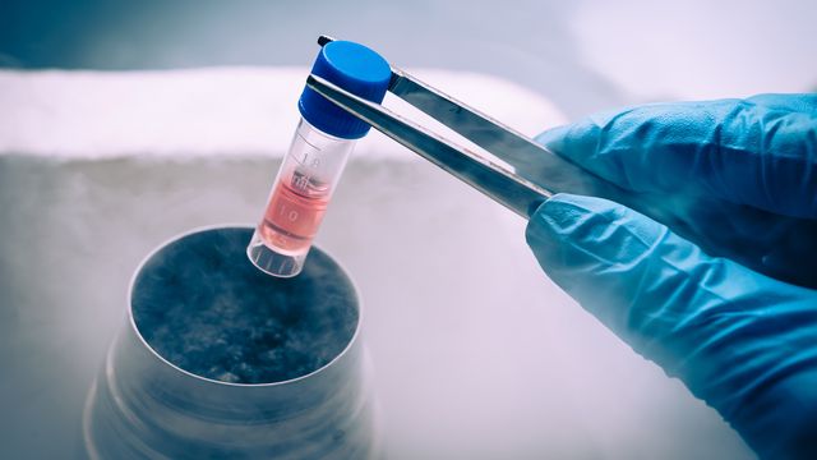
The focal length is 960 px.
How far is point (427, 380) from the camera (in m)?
0.24
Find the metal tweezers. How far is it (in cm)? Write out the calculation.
Location: (449, 151)
Opposite edges: (312, 74), (554, 192)
Size in the image = sqrt((554 - 312)^2 + (192 - 74)^2) = 269 px
Actual size: about 4.9 cm
Distance from the camera = focal length * actual size / size in the image = 960 * 4.9 / 269 = 17.5 cm
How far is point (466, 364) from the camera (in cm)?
24.7
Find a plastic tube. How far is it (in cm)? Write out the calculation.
Location: (315, 159)
Opposite edges: (269, 274), (361, 46)
Size in the image = sqrt((361 - 269)^2 + (274 - 46)^2) = 246 px
Actual size: about 4.9 cm
Distance from the camera = focal length * actual size / size in the image = 960 * 4.9 / 246 = 19.1 cm
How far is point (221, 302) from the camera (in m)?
0.20
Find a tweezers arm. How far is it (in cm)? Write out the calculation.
Location: (439, 150)
Opposite edges: (307, 81), (536, 203)
Size in the image = sqrt((536 - 307)^2 + (203 - 81)^2) = 259 px
Actual size: about 4.6 cm
Distance from the camera = focal length * actual size / size in the image = 960 * 4.6 / 259 = 17.1 cm
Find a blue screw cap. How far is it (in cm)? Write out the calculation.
Location: (349, 78)
Opposite edges: (322, 130), (365, 47)
Size in the image = sqrt((365 - 322)^2 + (130 - 47)^2) = 93 px
Actual size: about 1.7 cm
Distance from the camera = focal length * actual size / size in the image = 960 * 1.7 / 93 = 17.5 cm
